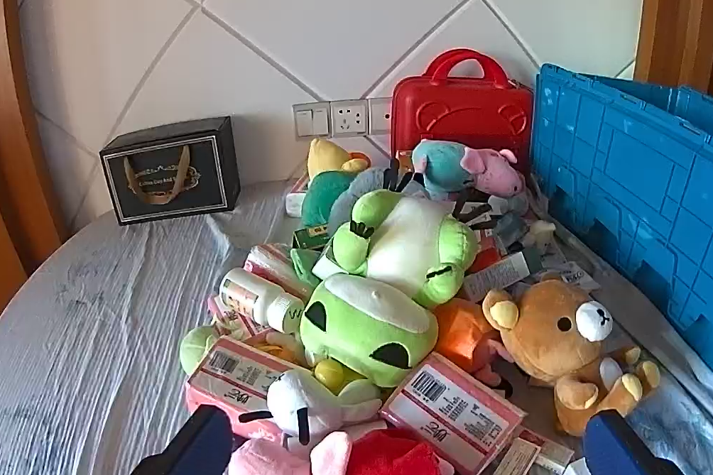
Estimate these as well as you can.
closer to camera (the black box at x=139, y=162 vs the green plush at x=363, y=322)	green plush
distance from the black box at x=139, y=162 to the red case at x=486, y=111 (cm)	68.7
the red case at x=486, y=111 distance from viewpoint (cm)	79.3
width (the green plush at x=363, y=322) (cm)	9.1
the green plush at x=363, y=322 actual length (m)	0.136
